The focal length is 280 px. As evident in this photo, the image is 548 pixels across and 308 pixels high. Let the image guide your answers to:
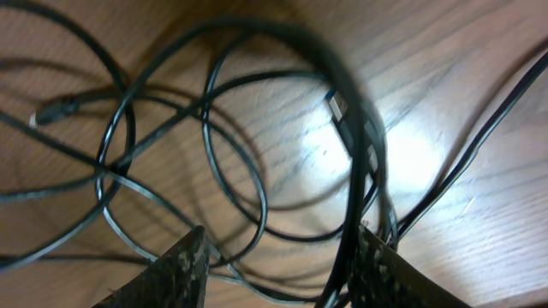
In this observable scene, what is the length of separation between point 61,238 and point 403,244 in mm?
267

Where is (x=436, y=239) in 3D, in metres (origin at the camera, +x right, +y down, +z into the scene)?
(0.112, 0.059, 0.187)

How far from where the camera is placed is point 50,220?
226 mm

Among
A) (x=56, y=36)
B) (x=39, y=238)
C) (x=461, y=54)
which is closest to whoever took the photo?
(x=461, y=54)

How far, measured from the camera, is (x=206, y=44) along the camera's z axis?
0.147m

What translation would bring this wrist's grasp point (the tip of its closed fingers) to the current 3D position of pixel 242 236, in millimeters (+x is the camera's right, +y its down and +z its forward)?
(-21, 28, 113)

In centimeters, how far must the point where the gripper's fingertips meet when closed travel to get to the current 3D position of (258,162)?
8.7

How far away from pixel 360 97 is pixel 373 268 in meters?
0.097

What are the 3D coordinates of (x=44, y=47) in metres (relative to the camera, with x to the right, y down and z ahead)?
(-0.131, -0.061, 0.159)

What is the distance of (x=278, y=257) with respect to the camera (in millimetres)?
214

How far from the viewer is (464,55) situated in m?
0.134

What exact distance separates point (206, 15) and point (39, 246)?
24.9 cm

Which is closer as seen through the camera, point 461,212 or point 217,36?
point 217,36

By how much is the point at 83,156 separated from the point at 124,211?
51 mm

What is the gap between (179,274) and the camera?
0.234 ft

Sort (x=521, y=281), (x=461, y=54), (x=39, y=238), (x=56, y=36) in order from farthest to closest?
1. (x=39, y=238)
2. (x=521, y=281)
3. (x=56, y=36)
4. (x=461, y=54)

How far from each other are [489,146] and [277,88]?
0.400 ft

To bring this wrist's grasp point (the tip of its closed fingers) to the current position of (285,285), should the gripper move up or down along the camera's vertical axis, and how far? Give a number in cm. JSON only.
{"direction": "down", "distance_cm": 7.4}

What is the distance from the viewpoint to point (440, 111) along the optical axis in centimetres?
14.8

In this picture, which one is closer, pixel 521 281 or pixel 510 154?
pixel 510 154

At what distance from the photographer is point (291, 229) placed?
199 mm

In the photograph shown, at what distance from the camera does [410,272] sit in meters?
0.063

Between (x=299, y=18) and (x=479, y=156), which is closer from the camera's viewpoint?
(x=299, y=18)

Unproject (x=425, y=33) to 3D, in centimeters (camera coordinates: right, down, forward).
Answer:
(7.4, -5.7, 13.2)

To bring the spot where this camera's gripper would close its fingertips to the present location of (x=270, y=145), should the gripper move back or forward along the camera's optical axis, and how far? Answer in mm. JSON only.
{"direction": "forward", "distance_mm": 75}

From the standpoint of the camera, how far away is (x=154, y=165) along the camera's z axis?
0.187 meters

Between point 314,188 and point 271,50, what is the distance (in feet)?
0.293
